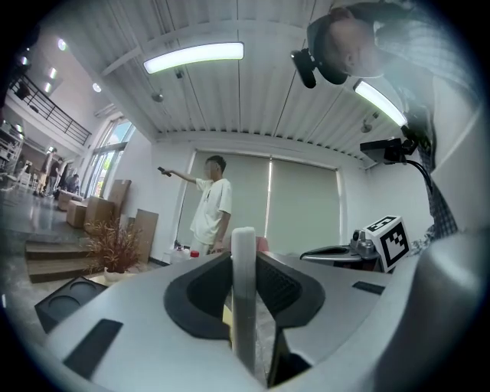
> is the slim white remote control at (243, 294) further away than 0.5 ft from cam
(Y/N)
N
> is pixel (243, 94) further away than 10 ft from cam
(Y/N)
N
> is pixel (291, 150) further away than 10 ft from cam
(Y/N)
N
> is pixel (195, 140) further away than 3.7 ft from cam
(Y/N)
Y
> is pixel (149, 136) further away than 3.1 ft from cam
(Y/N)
Y
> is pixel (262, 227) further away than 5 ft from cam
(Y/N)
Y
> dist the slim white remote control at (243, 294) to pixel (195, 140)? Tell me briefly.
Looks like 9.1 ft.
